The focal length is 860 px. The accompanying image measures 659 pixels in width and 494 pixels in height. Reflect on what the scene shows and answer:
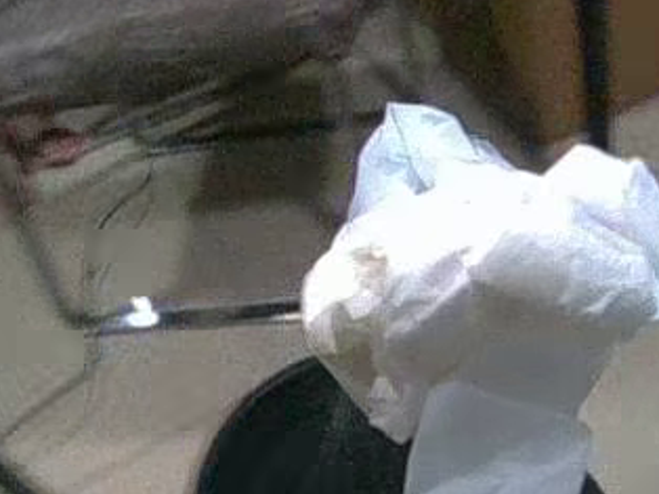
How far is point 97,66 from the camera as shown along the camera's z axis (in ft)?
2.621

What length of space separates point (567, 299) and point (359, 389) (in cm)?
1.8

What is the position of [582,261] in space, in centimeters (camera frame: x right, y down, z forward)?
(1.8, 0.1, 6.0)

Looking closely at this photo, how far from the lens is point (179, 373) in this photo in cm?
101.3

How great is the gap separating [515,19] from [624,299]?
98.8cm

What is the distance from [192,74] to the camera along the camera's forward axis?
79.1 cm

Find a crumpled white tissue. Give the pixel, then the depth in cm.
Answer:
(490, 299), 6.2 cm

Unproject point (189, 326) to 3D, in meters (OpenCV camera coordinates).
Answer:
(-0.174, 0.100, 1.060)

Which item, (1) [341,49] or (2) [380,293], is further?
(1) [341,49]

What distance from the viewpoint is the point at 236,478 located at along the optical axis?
66.3 cm

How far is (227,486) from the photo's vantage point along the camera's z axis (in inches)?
25.79

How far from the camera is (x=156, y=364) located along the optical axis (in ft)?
3.381

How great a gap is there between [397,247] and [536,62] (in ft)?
3.257

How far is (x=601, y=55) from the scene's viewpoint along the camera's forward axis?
2.702ft

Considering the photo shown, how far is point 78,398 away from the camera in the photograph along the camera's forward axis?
1027 mm

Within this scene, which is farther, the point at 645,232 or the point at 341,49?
the point at 341,49
